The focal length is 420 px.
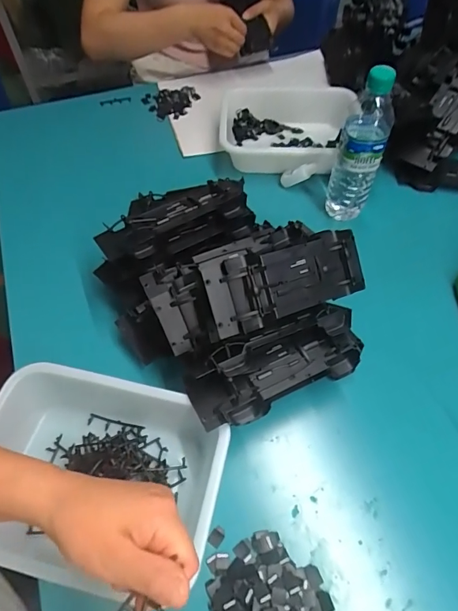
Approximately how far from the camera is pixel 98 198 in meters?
1.115

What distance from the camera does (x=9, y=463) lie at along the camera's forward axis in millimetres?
289

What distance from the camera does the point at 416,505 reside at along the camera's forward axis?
0.454 m

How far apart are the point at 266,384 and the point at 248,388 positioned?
0.073 ft

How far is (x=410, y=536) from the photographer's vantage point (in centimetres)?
43.4

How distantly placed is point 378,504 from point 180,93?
2.632 ft

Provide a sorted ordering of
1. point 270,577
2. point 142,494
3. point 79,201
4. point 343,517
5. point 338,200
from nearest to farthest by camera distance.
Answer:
point 142,494
point 270,577
point 343,517
point 338,200
point 79,201

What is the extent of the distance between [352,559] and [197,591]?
15.7 cm

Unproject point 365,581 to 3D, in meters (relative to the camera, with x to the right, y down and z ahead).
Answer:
(0.135, 0.272, 0.413)

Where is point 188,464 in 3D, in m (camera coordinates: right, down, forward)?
(-0.045, 0.176, 0.465)

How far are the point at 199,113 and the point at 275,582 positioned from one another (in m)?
0.808

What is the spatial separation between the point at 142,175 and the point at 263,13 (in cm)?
44.0

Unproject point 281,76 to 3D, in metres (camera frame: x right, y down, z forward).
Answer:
(0.113, -0.490, 0.899)

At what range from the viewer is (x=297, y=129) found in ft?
2.633

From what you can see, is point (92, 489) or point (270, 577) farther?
point (270, 577)

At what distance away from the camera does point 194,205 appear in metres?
0.540

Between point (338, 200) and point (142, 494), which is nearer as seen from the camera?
point (142, 494)

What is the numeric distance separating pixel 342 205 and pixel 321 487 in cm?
42.8

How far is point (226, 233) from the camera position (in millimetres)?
563

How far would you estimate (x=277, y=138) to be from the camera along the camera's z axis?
79.7 centimetres

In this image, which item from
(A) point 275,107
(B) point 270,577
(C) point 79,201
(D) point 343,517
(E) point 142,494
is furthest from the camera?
(C) point 79,201

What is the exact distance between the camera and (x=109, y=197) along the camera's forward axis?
43.82 inches
